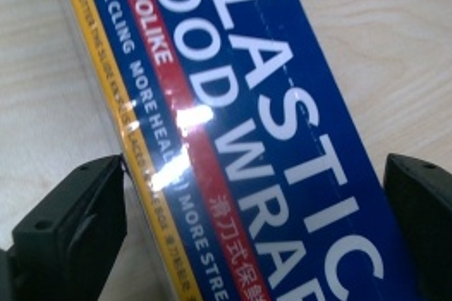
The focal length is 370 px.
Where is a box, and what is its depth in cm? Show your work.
Pixel: (279, 236)
Endpoints: (141, 201), (348, 113)
Span in pixels = √((348 − 141)² + (201 − 113)²) = 225 px
Real span ≈ 4.9 cm
Distance from the camera = focal length × real span / span in pixels = 370 × 4.9 / 225 = 8.1 cm
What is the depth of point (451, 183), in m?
0.08
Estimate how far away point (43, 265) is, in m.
0.06
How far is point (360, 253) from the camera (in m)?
0.08
